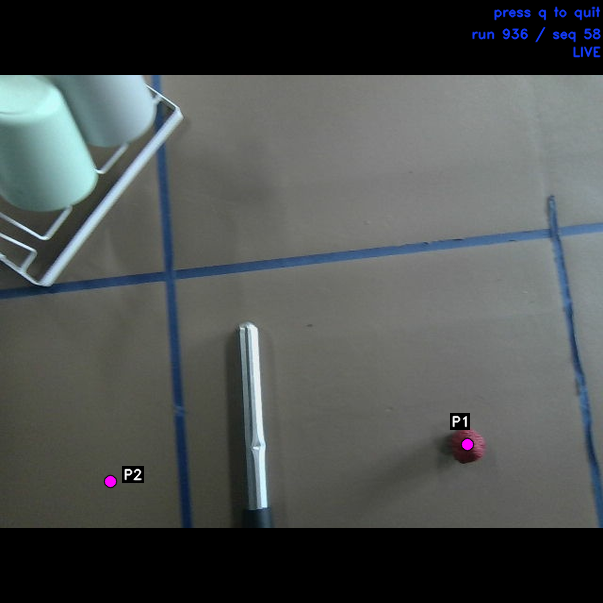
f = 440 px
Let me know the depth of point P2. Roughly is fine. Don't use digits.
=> forty-two centimetres
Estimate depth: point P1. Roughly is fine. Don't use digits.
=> forty centimetres
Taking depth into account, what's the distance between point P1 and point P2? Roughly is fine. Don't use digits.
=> thirty-four centimetres
